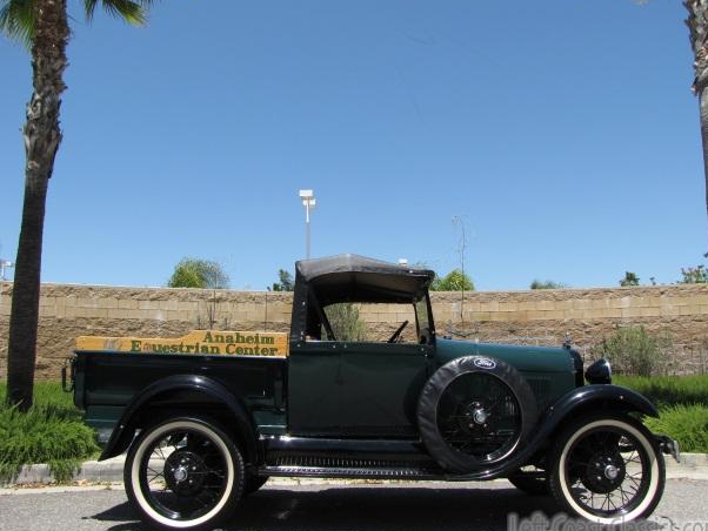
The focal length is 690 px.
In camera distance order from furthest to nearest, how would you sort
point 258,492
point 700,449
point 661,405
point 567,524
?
point 661,405
point 700,449
point 258,492
point 567,524

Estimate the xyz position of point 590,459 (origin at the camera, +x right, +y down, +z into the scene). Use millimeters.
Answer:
(1771, 1454, 5160)

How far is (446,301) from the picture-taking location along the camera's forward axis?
1673 cm

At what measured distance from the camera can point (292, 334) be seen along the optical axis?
17.2ft

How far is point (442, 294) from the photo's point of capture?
55.3ft

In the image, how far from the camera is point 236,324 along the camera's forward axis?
52.9 ft

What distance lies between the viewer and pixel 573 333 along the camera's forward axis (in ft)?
53.7

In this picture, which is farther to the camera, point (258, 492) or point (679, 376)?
point (679, 376)

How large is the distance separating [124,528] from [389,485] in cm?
284

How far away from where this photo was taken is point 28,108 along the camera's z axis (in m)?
9.39

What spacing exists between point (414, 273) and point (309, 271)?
2.71 feet

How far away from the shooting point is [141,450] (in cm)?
509

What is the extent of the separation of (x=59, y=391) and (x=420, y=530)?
331 inches

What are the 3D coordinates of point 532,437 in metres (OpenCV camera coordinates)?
(1.30, 1.26, 5.05)

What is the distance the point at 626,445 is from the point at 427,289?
193 cm

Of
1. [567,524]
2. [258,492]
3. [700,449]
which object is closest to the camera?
[567,524]

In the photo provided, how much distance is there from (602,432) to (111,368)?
3764 mm

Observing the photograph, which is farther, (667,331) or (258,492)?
(667,331)

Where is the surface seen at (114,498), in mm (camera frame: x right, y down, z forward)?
(-2194, 2140, 6349)

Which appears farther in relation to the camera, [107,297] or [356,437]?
[107,297]

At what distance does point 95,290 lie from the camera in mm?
15603

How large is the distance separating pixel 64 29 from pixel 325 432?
7276 mm

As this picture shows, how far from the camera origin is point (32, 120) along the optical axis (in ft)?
30.4
